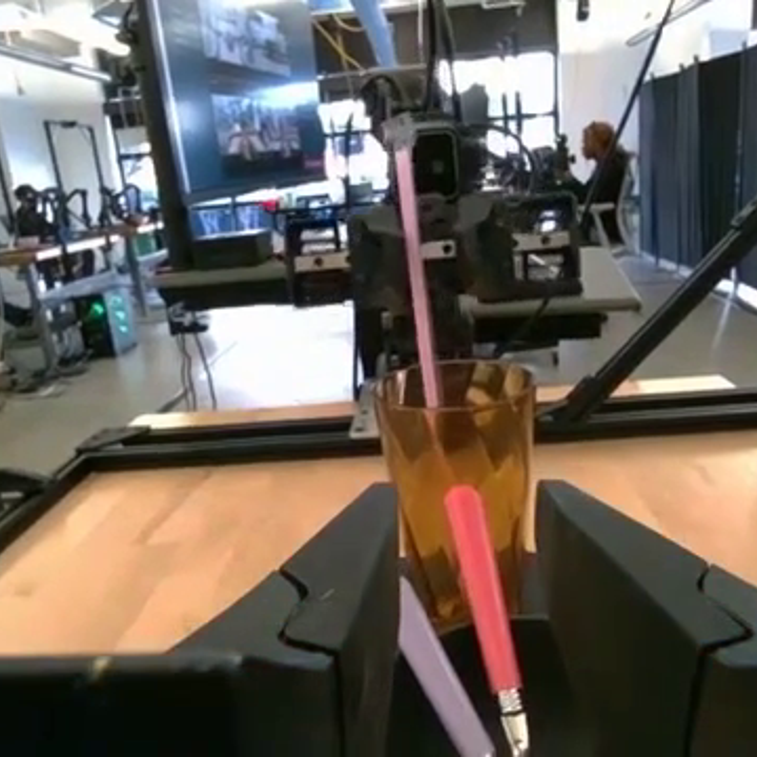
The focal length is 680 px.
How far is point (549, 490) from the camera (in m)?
0.100
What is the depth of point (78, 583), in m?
0.516
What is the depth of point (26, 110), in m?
5.195
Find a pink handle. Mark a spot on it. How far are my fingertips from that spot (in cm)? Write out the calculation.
Where the fingertips would meet: at (461, 503), depth ≈ 11.0 cm
Pink handle: at (465, 512), depth ≈ 32.6 cm
Ahead = object depth - fingertip depth = 32.6 - 11.0 = 21.6 cm
Right of the fingertips ≈ 2.2 cm
Down from the fingertips ≈ 4.2 cm
Straight-line distance = sqrt(ahead^2 + right^2 + down^2) = sqrt(21.6^2 + 2.2^2 + 4.2^2) = 22.1 cm
